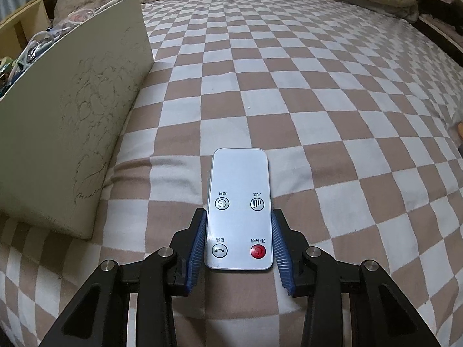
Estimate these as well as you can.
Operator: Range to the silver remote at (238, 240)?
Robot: Roughly 0.108 metres
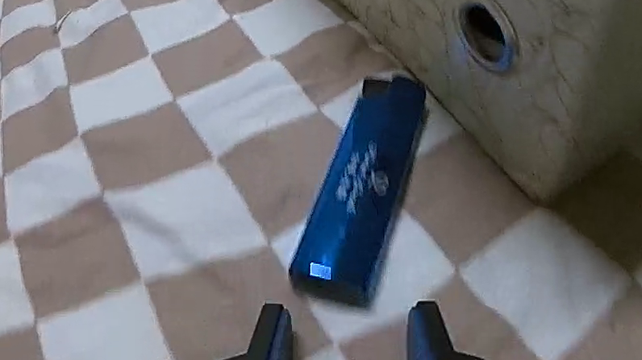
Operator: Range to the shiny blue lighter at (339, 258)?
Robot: Roughly 0.128 metres
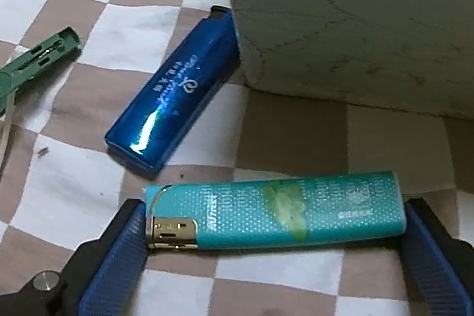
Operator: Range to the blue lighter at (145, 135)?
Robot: Roughly 0.123 metres
